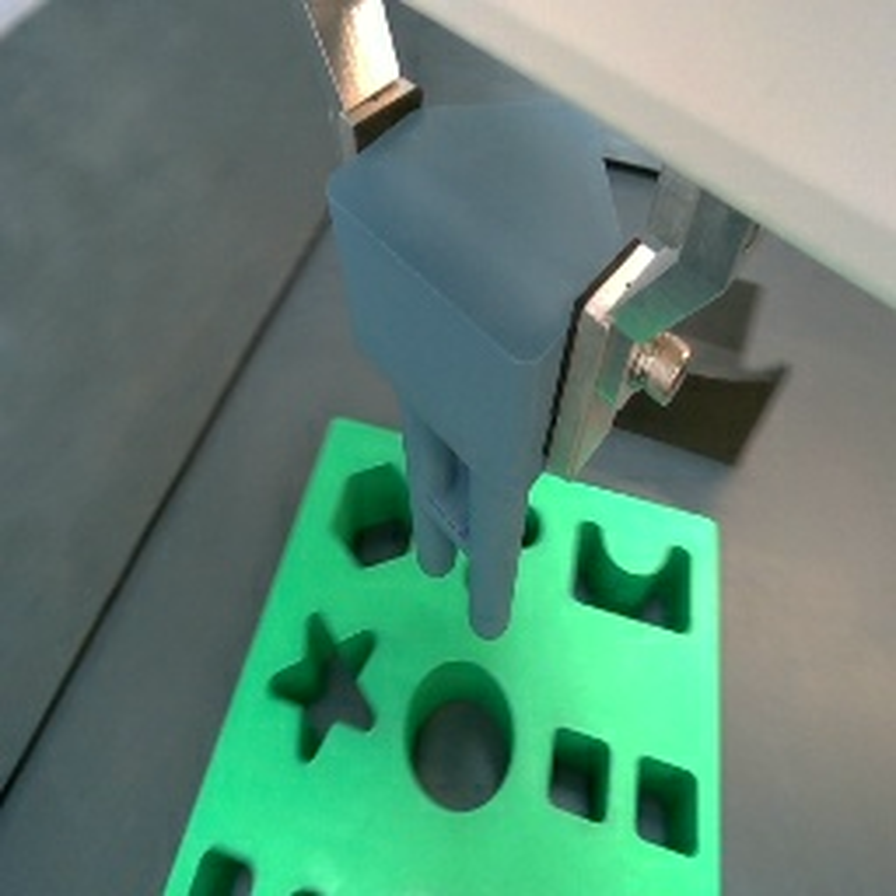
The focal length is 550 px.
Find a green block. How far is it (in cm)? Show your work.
Pixel: (603, 687)
Opposite edges: (250, 658), (715, 658)
Size in the image = 715 - 250 = 465 px
Physical size ≈ 23.3 cm
Depth = focal length × physical size / size in the image = 550 × 23.3 / 465 = 27.6 cm
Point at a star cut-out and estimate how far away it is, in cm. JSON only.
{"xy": [323, 687], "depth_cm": 31.7}
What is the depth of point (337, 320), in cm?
45.0
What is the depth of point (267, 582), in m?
0.351
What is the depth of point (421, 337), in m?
0.145
